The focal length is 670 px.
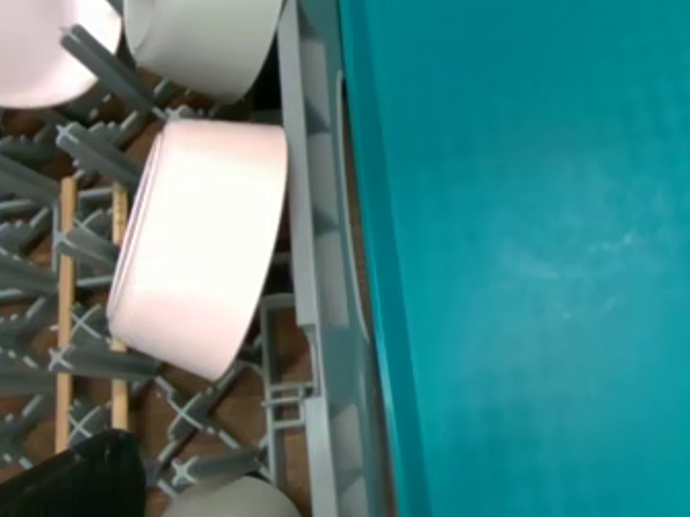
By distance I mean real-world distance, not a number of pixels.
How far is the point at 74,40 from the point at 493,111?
0.220 meters

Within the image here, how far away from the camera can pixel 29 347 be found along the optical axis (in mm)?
405

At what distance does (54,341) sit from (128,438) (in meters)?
0.333

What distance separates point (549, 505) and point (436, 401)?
3.10 inches

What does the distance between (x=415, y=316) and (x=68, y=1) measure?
264 mm

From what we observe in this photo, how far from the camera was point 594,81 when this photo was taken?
1.236 feet

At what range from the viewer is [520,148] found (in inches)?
14.84

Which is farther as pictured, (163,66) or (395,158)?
(395,158)

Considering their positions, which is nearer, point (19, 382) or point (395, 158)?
point (19, 382)

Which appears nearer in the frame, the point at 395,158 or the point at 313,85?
the point at 313,85

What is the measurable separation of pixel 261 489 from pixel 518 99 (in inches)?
9.97

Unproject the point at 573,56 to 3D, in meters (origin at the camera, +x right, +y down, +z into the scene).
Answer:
(0.138, -0.123, 0.383)

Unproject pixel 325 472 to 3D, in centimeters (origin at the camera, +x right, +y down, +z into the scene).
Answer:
(-0.6, 8.2, 26.3)

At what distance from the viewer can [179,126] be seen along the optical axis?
0.943 ft

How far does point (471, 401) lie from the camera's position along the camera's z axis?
1.157 ft

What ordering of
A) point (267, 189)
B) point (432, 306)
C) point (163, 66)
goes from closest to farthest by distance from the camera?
point (267, 189) → point (163, 66) → point (432, 306)

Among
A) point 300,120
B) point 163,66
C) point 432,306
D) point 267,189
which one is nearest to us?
point 267,189

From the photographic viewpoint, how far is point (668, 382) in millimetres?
333

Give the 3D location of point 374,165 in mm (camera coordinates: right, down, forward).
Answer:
(18, -54, 385)

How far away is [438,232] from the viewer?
0.376m

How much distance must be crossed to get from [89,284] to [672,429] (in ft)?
1.064

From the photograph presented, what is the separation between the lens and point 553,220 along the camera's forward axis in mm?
364

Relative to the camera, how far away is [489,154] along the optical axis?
0.380 metres
